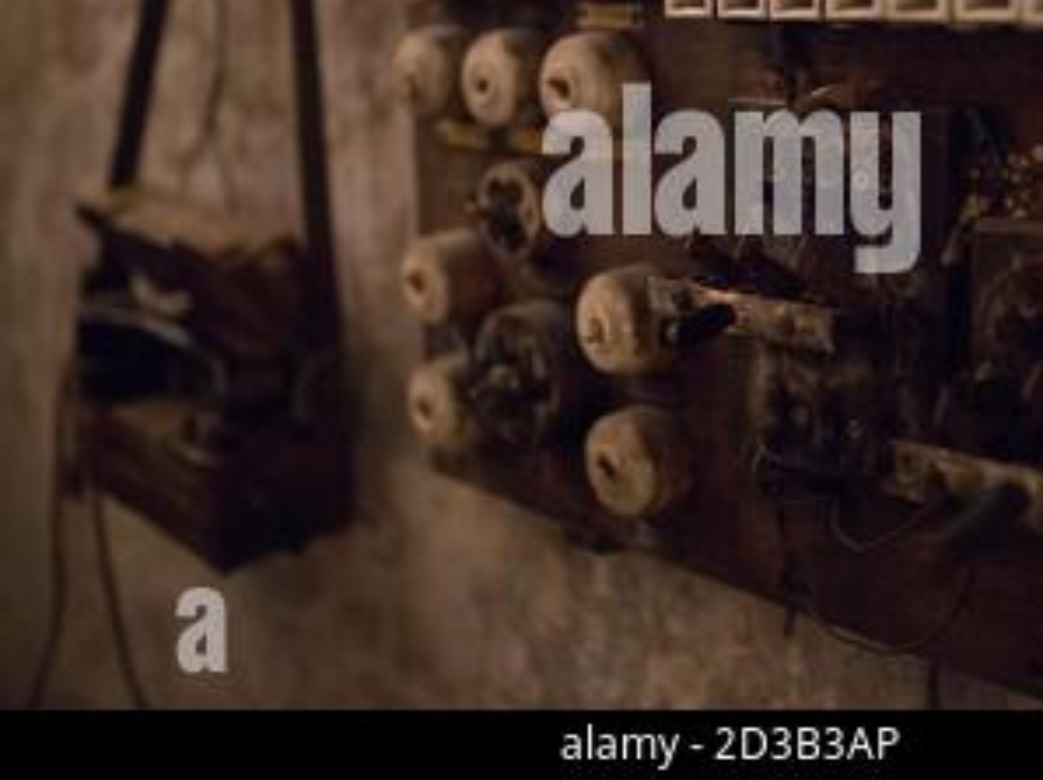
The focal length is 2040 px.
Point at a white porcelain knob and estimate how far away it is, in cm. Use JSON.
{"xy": [621, 323], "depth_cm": 111.5}
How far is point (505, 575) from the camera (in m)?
1.382
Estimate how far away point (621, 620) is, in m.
1.305
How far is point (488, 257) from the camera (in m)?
1.245
